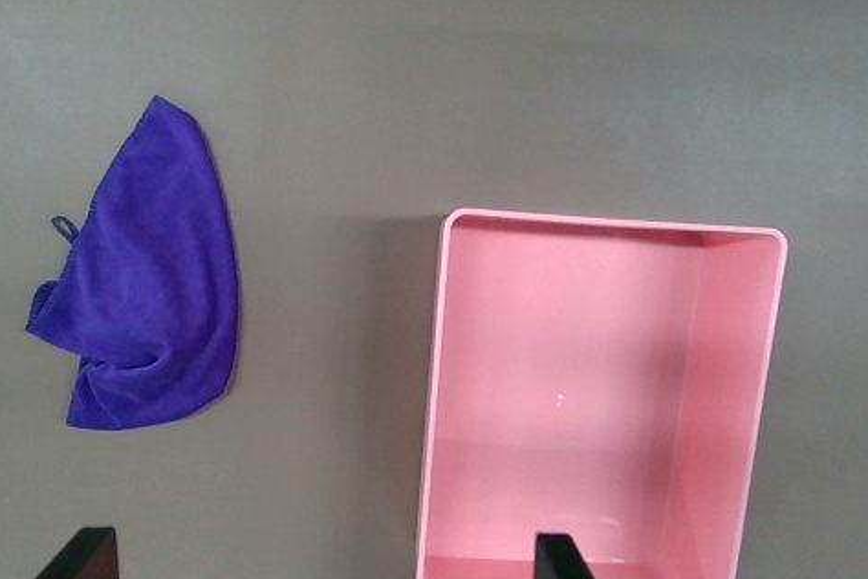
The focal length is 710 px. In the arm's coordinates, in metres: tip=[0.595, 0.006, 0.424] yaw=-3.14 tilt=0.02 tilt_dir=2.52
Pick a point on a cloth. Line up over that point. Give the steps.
Cloth: pixel (149, 295)
Spot straight below the gripper: (352, 294)
Offset right in the image ≈ -0.162 m
Offset up in the image ≈ 0.003 m
Image right, in the arm's axes = (cos(yaw), sin(yaw)) = (cos(-3.14), sin(-3.14)) = (-1.000, -0.002)
Image up, in the arm's axes = (-sin(yaw), cos(yaw)) = (0.002, -1.000)
Move = offset right × image right + offset up × image up = -0.162 × (-1.000, -0.002) + 0.003 × (0.002, -1.000) = (0.162, -0.003) m
Target = tip + move = (0.595, 0.006) + (0.162, -0.003) = (0.757, 0.003) m
Distance to move = √(0.162² + (-0.003)²) = 0.162 m
Lined up before the move (within 0.02 m)? 0.162 ≥ 0.02, so no
